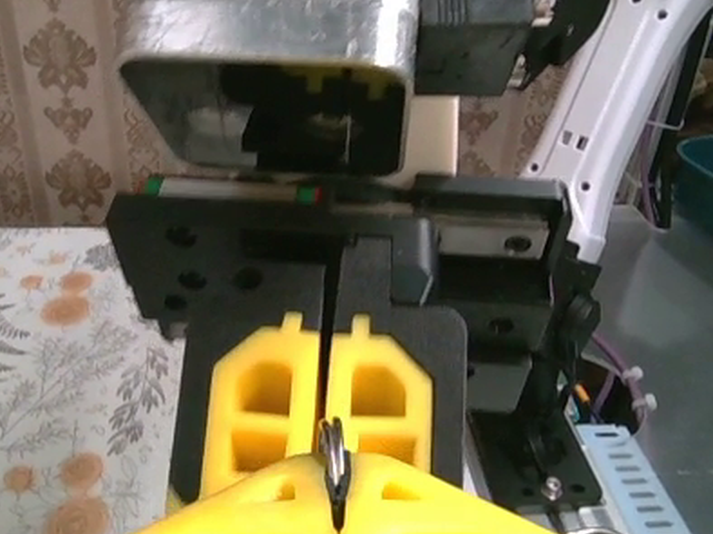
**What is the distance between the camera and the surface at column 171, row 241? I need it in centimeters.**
14.9 centimeters

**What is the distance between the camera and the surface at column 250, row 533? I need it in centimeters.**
7.2 centimeters

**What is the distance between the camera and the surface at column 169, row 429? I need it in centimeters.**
49.8 centimeters

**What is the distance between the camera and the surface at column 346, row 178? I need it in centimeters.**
15.6 centimeters

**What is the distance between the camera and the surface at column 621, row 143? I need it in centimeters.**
42.4 centimeters

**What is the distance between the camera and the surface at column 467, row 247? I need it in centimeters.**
16.0 centimeters

